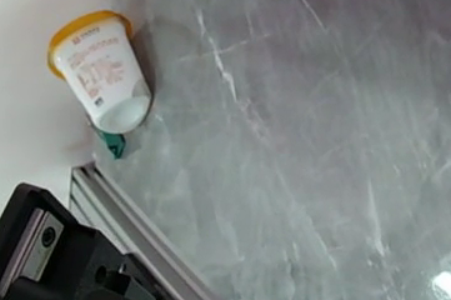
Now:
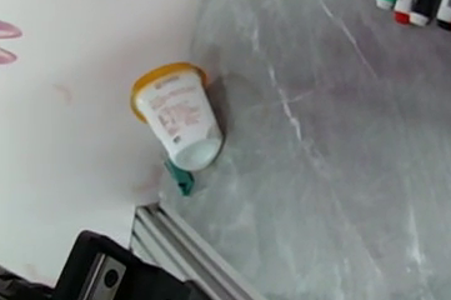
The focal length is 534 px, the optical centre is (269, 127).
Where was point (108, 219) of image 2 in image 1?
[43, 180]
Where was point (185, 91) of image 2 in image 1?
[106, 44]
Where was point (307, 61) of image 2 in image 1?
[240, 5]
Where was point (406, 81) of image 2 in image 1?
[359, 30]
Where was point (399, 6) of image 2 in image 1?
out of view
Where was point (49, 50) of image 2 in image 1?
out of view
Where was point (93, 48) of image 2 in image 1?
[10, 1]
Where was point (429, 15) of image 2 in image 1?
out of view
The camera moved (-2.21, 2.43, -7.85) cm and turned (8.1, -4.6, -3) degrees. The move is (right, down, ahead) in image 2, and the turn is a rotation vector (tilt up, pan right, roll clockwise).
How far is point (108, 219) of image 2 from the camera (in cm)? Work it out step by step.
Match in image 1: (43, 180)
Lens distortion: too large to triangulate
Estimated depth ≈ 79.4 cm
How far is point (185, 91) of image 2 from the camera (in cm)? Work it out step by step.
Match in image 1: (106, 44)
Lens distortion: too large to triangulate
Estimated depth ≈ 60.8 cm
